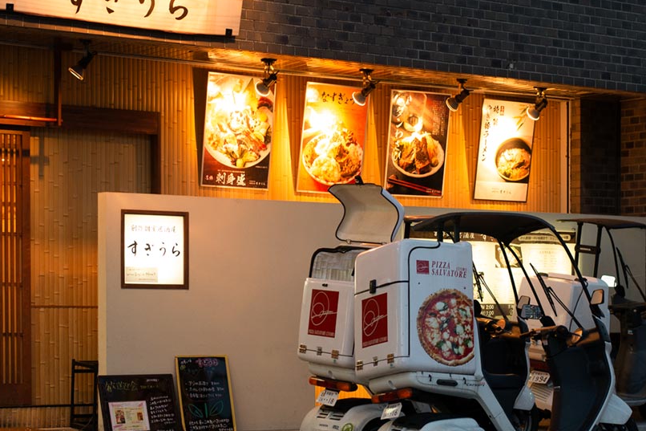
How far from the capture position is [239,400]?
12940mm

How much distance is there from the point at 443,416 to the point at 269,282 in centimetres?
383

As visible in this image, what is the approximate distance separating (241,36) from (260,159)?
1949 mm

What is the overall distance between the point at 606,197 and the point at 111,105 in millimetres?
6815

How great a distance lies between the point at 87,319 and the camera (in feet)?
43.9

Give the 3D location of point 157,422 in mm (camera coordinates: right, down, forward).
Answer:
(-1723, 2154, 12283)

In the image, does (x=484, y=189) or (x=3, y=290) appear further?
(x=484, y=189)

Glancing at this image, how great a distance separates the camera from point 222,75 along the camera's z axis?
1368cm

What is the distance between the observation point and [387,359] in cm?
983

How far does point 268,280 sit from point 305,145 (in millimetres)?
1894

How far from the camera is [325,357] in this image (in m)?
10.8

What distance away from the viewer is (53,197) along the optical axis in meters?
13.2

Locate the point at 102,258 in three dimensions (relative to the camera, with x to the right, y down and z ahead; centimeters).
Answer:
(-229, 44, 1226)

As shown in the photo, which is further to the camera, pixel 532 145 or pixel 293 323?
pixel 532 145

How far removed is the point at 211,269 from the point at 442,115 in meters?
3.91

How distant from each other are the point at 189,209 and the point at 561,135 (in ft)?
19.2

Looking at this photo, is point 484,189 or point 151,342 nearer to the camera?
point 151,342

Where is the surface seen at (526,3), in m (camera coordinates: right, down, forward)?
(2.41, -2.51, 14.22)

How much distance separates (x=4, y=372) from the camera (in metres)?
12.9

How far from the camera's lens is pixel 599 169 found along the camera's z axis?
52.8 ft

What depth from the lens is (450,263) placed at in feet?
32.7
